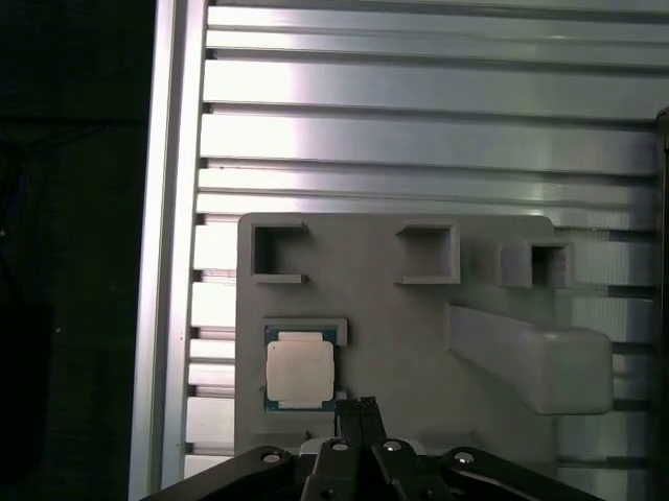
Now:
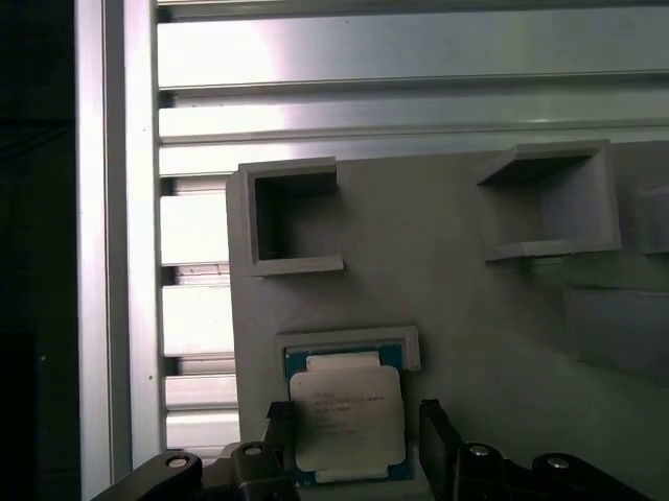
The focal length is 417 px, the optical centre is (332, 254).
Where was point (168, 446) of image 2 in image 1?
[189, 383]
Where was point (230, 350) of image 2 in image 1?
[233, 326]
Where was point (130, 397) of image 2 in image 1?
[167, 350]
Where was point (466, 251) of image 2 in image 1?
[384, 275]
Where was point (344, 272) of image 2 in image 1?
[307, 282]
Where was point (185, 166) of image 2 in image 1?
[213, 207]
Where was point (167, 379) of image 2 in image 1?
[192, 340]
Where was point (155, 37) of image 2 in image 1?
[200, 122]
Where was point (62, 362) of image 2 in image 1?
[75, 337]
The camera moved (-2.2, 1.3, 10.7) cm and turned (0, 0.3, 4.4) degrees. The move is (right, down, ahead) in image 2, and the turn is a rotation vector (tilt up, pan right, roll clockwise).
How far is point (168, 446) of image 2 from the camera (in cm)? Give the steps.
In image 1: (189, 383)
Lens distortion: small
Without the rotation = (189, 383) rotated by (0, -0.3, -4.4) degrees = (197, 394)
Shift in y = 394 - 446 = -52 px
Pixels from centre = 394 - 254 = 140 px
Depth = (focal length * move down - pixels from centre * move ahead) / shift = (417 * 1.3 - 140 * 10.7) / (-52) = (542.1 - 1498) / (-52) = -955.9 / (-52) = 18.4 cm
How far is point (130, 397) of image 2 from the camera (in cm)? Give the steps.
In image 1: (167, 350)
Lens distortion: small
Without the rotation = (167, 350) rotated by (0, -0.3, -4.4) degrees = (172, 363)
Shift in x = 172 - 130 = 42 px
Pixels from centre = 172 - 332 = -160 px
Depth = (focal length * move right - pixels from centre * move ahead) / shift = (417 * (-2.2) - (-160) * 10.7) / 42 = (-917.4 - (-1712)) / 42 = 794.6 / 42 = 18.9 cm
